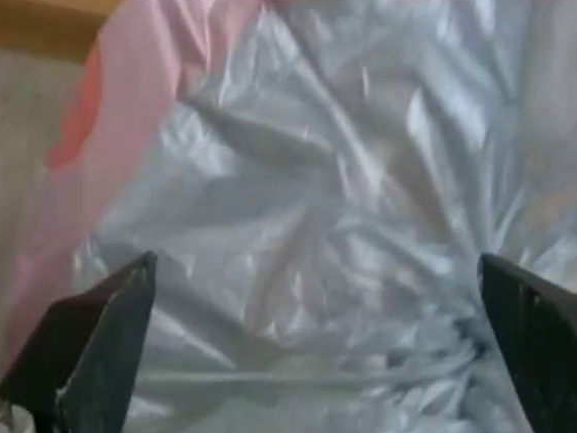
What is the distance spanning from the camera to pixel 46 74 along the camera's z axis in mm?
461

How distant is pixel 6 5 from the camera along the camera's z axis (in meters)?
0.410

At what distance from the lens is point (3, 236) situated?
1.317 feet

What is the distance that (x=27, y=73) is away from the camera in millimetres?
456

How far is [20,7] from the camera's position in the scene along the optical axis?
0.412 m
